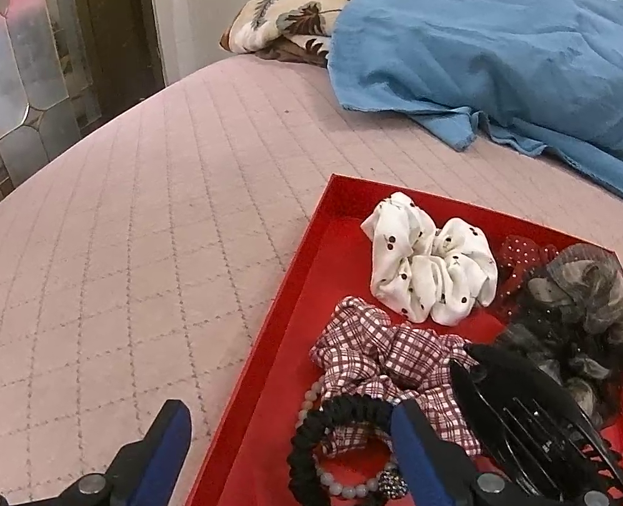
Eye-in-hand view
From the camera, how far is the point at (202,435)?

Roughly 160 millimetres from the viewpoint.

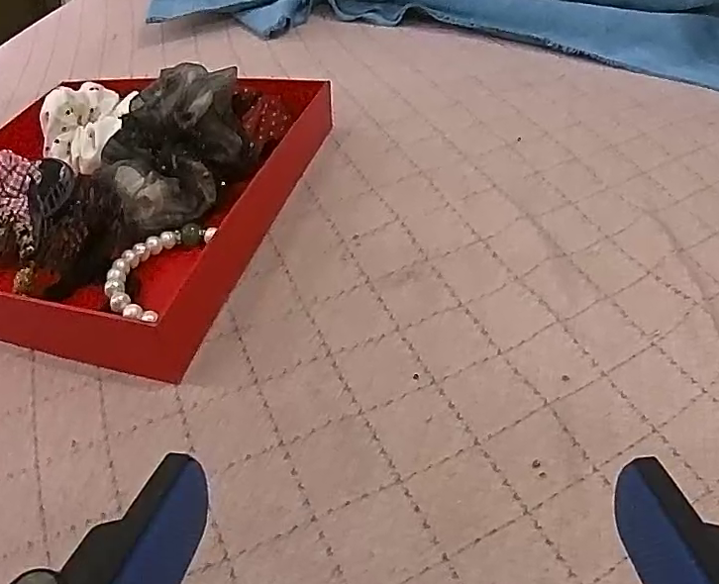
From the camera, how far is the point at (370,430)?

Roughly 228 millimetres from the viewpoint.

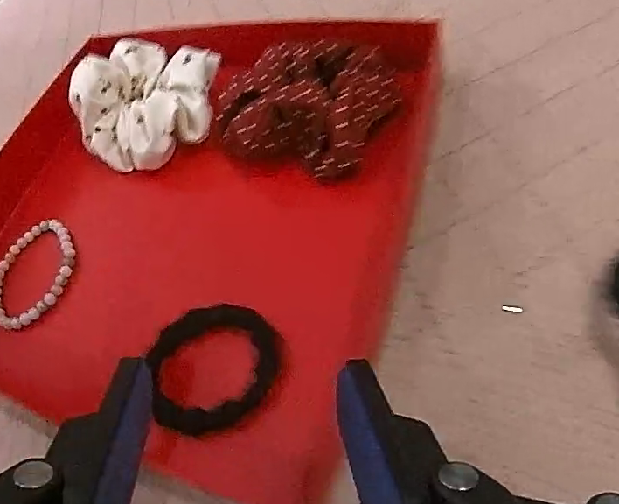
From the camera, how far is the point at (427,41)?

Roughly 258 millimetres from the viewpoint.

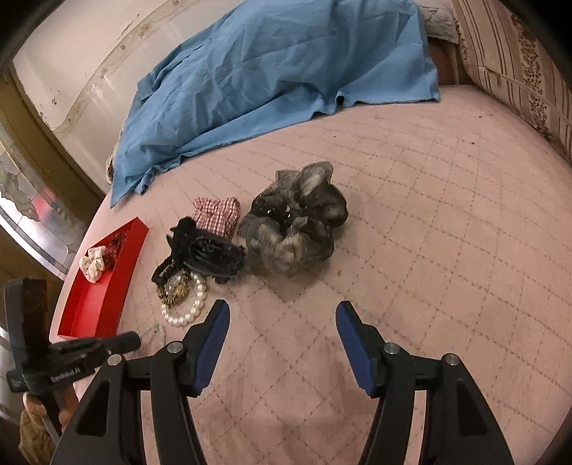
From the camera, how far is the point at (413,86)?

Roughly 298 millimetres from the viewpoint.

